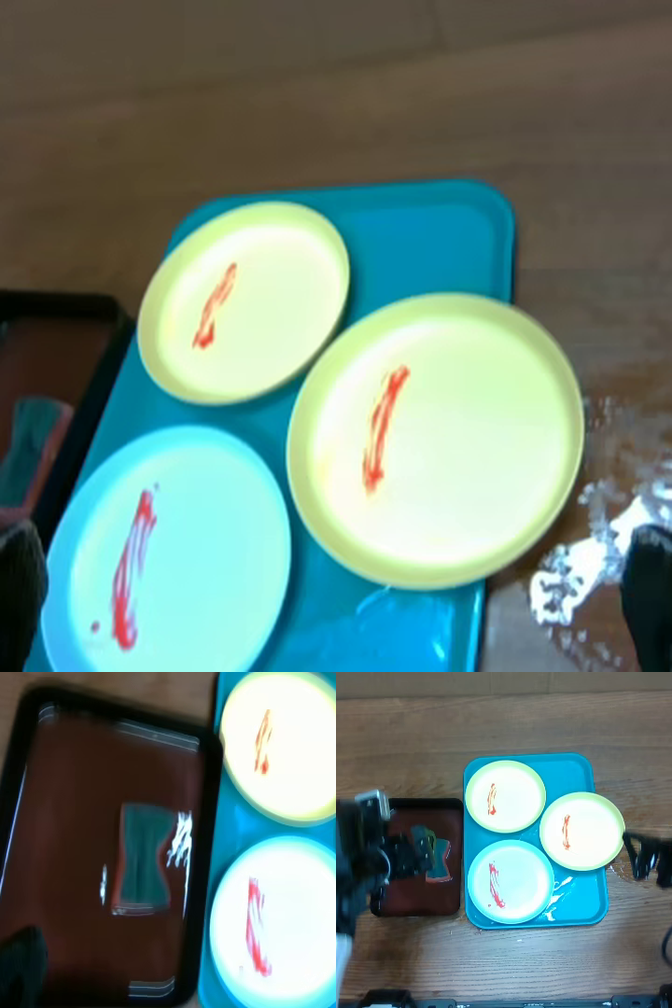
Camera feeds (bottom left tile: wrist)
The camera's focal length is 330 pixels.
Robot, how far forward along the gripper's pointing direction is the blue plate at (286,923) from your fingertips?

20.7 centimeters

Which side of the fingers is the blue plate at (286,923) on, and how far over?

8.8 centimeters right

